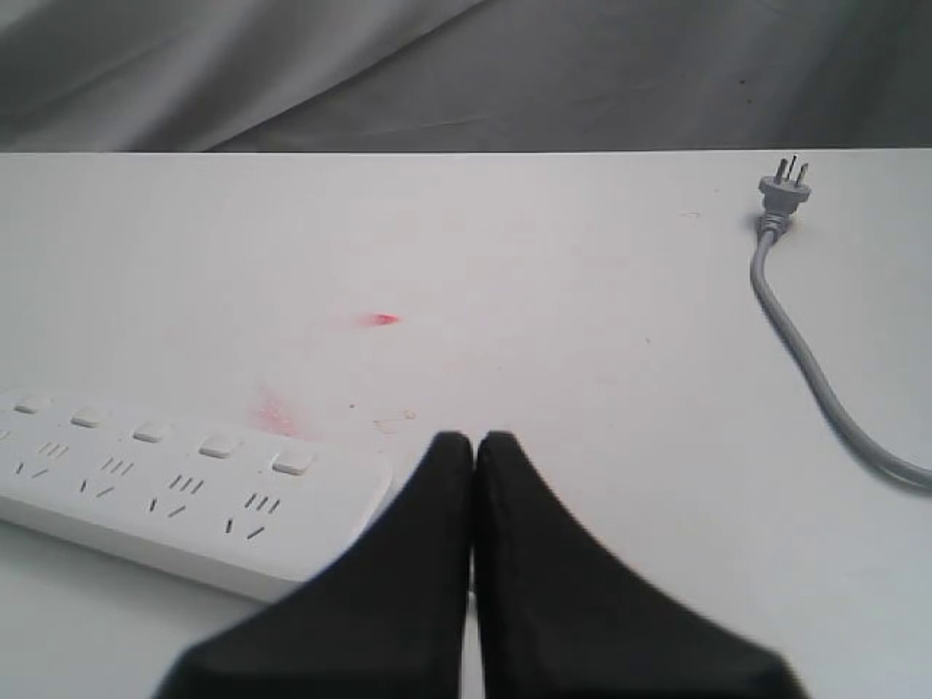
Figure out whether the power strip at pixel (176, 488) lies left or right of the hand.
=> left
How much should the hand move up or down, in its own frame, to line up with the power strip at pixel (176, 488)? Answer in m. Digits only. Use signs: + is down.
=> 0.113
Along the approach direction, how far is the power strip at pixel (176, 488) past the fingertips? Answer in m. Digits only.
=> 0.182
